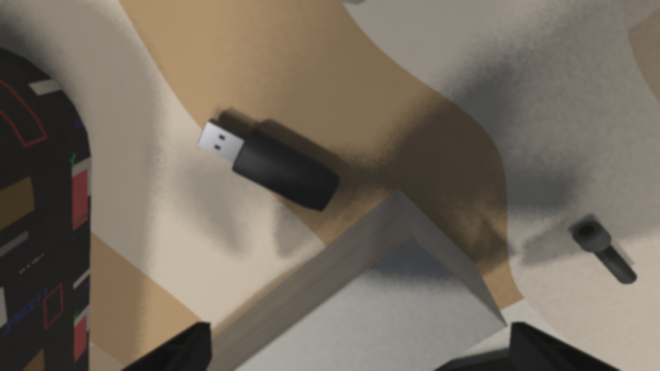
Q1. How much should the claw move across and up or down to aim at the plug seen at (272, 164), in mm?
A1. Left: 25 millimetres, then up: 49 millimetres

Q2. How much approach distance remains between the fingertips and the bolt, in mm?
A2. 17 millimetres

Q3. What is the distance that the fingertips are from the block, in mm?
A3. 10 millimetres

